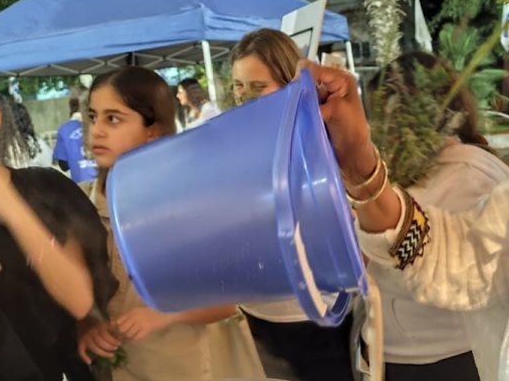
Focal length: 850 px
<question>Please identify which of the young girl in black shirt seen at [12, 221] and the blue plastic bucket seen at [241, 213] is nearest the camera. Tell me briefly.</question>
<answer>That's the blue plastic bucket.</answer>
<question>Distance between the blue plastic bucket seen at [241, 213] and the young girl in black shirt seen at [12, 221] please
Measure in cm. Tell me briefly.</question>
<answer>I get 78.0 cm.</answer>
<question>Compute the depth of the surface at [416, 232] in camera coordinates. Measure in cm. Tell me briefly.</question>
<answer>The camera is 108.7 cm from the surface at [416, 232].</answer>
